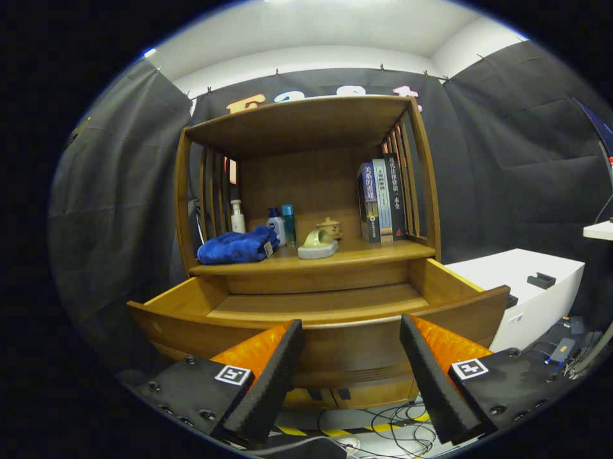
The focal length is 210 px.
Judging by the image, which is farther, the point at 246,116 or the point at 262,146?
the point at 262,146

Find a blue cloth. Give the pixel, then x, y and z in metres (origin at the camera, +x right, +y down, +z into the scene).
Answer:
[235,247], at (-0.165, 0.046, 0.464)

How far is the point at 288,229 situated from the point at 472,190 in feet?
3.431

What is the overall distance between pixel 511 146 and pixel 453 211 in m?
0.730

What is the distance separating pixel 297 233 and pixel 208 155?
1.501 feet

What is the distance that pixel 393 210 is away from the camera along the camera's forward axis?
54.0cm

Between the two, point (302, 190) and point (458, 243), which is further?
point (458, 243)

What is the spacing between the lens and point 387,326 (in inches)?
5.63

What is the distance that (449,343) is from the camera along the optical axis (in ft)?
0.257

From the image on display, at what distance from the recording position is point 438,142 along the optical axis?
36.83 inches

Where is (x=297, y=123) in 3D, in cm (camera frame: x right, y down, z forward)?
(-4.1, -33.5, 51.0)

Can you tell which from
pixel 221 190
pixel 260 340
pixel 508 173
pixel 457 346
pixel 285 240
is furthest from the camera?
pixel 508 173

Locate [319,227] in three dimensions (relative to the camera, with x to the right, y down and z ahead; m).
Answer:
(0.042, -0.006, 0.680)

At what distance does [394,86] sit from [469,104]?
55.0 centimetres

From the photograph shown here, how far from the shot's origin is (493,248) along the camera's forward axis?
87.0cm

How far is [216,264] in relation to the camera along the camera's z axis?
0.479 metres

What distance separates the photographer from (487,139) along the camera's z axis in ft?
2.688

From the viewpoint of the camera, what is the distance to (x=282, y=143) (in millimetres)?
653
